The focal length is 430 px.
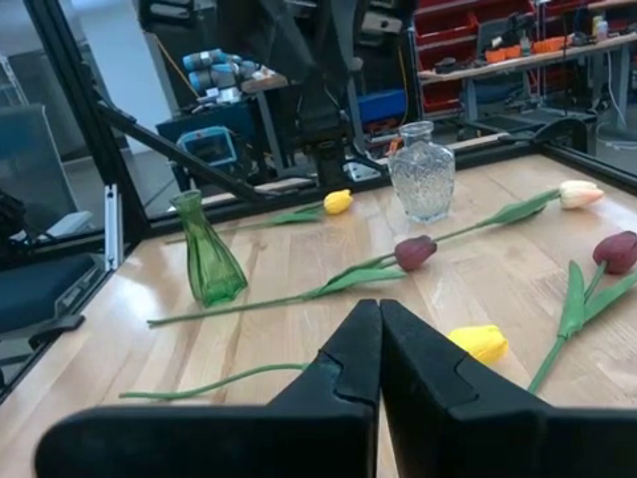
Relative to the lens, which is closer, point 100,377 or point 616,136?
point 100,377

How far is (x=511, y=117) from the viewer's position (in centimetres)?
243.7

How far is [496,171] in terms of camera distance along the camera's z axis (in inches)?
27.55

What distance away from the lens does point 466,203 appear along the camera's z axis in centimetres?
60.8

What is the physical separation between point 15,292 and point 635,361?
69.85 inches

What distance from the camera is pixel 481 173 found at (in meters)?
0.71

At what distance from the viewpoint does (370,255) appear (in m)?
0.53

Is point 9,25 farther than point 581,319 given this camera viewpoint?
Yes

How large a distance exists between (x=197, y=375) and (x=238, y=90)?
2.63 m

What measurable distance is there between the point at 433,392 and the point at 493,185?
2.127ft

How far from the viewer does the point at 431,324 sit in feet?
1.25

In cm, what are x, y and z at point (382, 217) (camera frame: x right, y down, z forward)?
(9.6, -3.2, 63.2)

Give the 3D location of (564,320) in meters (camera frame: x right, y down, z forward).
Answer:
(0.197, 0.065, 0.331)

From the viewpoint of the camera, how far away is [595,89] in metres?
3.91

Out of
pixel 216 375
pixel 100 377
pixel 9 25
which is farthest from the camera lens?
pixel 9 25

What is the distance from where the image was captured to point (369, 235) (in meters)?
0.58

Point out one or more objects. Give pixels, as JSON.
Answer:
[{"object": "clear glass vase", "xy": [422, 169]}]

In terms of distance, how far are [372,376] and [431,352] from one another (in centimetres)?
1.4
